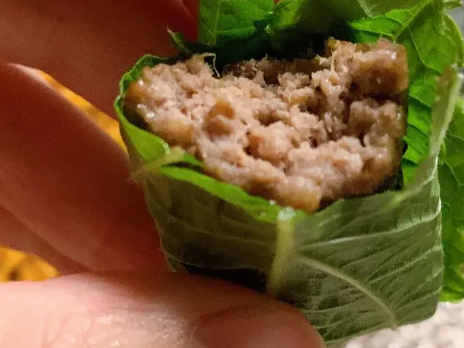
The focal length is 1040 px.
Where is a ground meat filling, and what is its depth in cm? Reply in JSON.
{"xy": [286, 121], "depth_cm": 12.3}
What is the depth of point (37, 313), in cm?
12.4
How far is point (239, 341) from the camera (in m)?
0.127
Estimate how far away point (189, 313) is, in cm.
12.5
